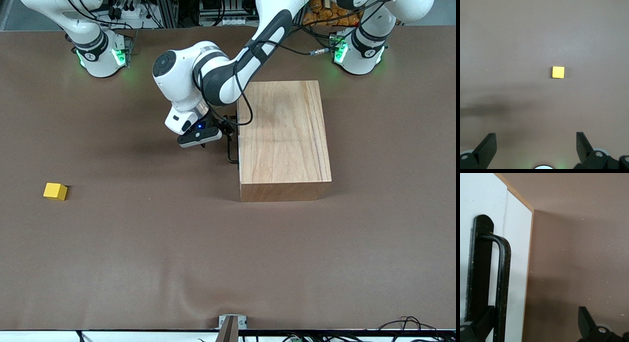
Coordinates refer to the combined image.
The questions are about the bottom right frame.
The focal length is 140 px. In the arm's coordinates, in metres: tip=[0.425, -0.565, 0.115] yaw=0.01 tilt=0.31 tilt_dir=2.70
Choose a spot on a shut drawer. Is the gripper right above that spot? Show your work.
Shut drawer: pixel (476, 227)
Going straight down, the gripper lands at: (558, 294)
Gap right in the picture ≈ -0.047 m
Gap up in the picture ≈ 0.096 m
Picture right, in the arm's axes = (cos(yaw), sin(yaw)) = (cos(0.01), sin(0.01)) = (1.000, 0.010)
Picture up, in the arm's axes = (-sin(yaw), cos(yaw)) = (-0.010, 1.000)
Move = gap right × picture right + gap up × picture up = -0.047 × (1.000, 0.010) + 0.096 × (-0.010, 1.000) = (-0.048, 0.096) m
Goal = tip + move = (0.425, -0.565) + (-0.048, 0.096) = (0.377, -0.469) m
Length of the move = √((-0.048)² + 0.096²) = 0.107 m
Lined up (within 0.02 m)? 0.107 ≥ 0.02, so no
